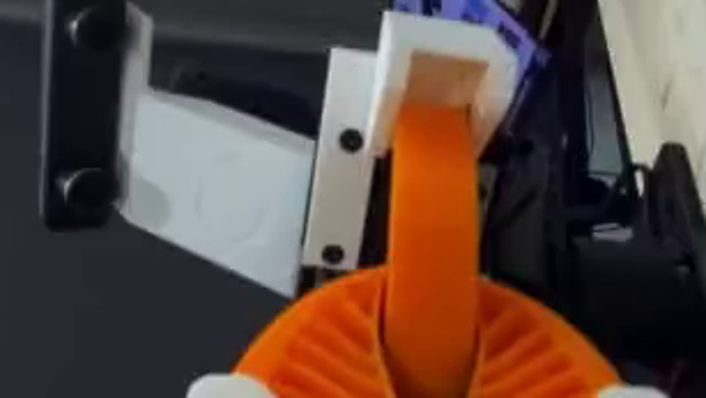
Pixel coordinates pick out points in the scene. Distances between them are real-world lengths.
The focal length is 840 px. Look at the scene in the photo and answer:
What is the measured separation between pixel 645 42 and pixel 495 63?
1.280 feet

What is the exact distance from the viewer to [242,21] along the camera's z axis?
3380mm

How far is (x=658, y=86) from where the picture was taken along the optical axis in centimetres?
53.0

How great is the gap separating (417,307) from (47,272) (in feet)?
8.792

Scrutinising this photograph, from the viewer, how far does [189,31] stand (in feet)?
11.216

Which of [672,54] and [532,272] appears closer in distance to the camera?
[532,272]

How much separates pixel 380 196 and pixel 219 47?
10.623ft

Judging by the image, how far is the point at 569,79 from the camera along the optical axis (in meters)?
0.756

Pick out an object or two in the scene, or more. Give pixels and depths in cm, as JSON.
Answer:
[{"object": "holder", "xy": [442, 65], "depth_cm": 22.2}]

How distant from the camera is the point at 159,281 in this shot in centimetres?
265.3

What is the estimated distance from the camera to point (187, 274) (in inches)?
105.12

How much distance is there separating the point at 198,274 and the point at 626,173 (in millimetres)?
2258

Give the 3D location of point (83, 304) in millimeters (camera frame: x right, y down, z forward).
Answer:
(-811, 323, 2589)

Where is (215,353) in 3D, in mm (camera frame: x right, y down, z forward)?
(-405, 457, 2490)

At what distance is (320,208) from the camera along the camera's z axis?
0.920ft

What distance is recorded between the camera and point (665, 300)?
39.6 centimetres

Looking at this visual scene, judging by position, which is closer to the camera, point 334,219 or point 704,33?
point 334,219

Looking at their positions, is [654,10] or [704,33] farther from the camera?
[654,10]
